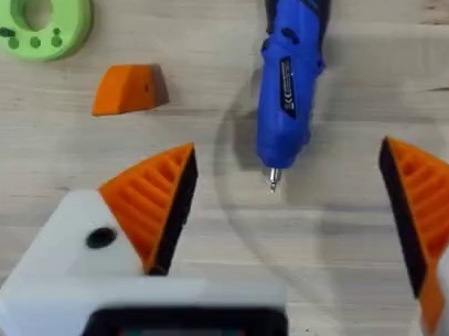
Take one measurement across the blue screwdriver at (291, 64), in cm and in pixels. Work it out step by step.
Actual size ~ 5.2 cm
Edge pixels: (264, 63), (323, 67)
Apparent size = sqrt((323 - 264)**2 + (67 - 63)**2) = 59 px
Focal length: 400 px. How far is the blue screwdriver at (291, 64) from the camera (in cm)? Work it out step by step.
Depth = focal length * actual size / apparent size = 400 * 5.2 / 59 = 35.3 cm
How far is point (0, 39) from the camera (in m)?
0.358
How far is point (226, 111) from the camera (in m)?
0.382
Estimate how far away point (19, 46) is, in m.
0.356
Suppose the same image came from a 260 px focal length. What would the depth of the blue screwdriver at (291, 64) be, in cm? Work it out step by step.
Depth = focal length * actual size / apparent size = 260 * 5.2 / 59 = 22.9 cm
